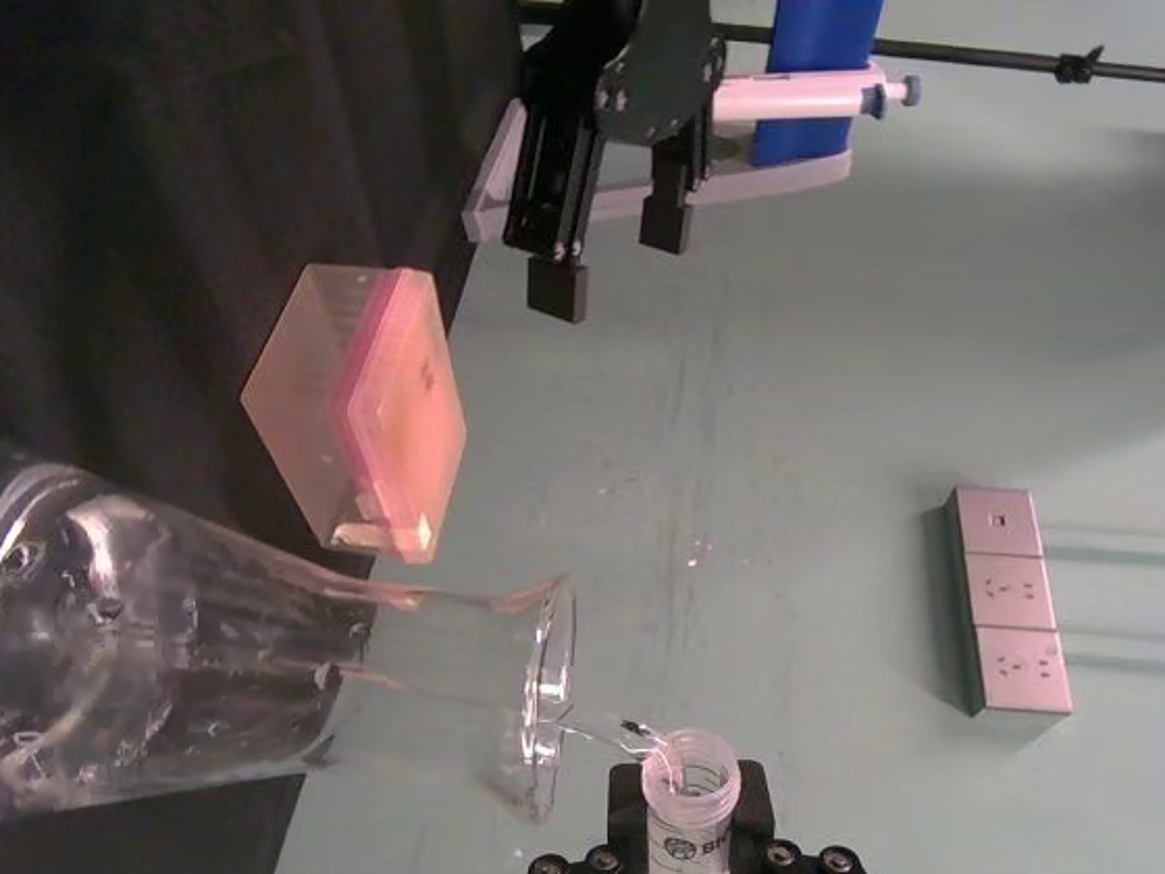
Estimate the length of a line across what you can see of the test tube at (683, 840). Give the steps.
Actual size ≈ 1.5 cm
Edges: (648, 840), (729, 840)
Size in the image = 729 − 648 = 81 px
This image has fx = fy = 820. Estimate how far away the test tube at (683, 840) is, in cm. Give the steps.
Depth = focal length × actual size / size in the image = 820 × 1.5 / 81 = 15.2 cm
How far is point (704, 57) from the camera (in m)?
0.261
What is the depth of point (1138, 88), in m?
1.347
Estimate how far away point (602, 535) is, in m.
0.869
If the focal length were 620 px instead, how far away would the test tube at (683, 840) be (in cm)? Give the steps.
Depth = focal length × actual size / size in the image = 620 × 1.5 / 81 = 11.5 cm
